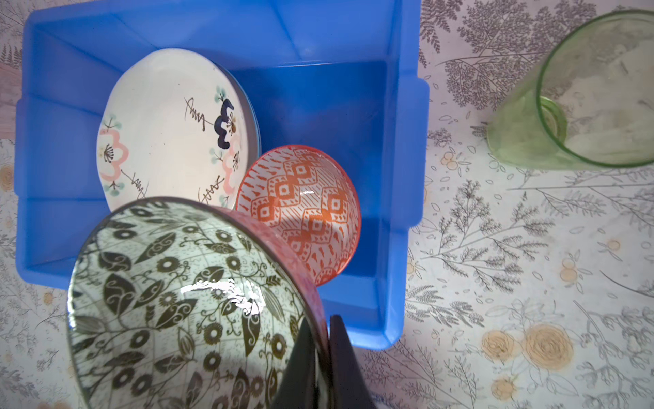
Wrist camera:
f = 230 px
> What's the distance from my viewpoint to the point at (223, 35)?
21.9 centimetres
> Assess if the point at (142, 215) is at a larger distance from the camera than the point at (373, 187). Reply YES or NO.
NO
> What's nearer the camera in this picture, the point at (112, 195) or the point at (456, 167)?
the point at (456, 167)
> i need the depth for the point at (63, 242)
24.9 centimetres
> I'm checking: the point at (504, 351) further than 40 centimetres from the camera? Reply YES or NO.
NO
> Not the pixel distance, the real one: how far is the point at (373, 187) from the point at (112, 195)?
30.1 centimetres
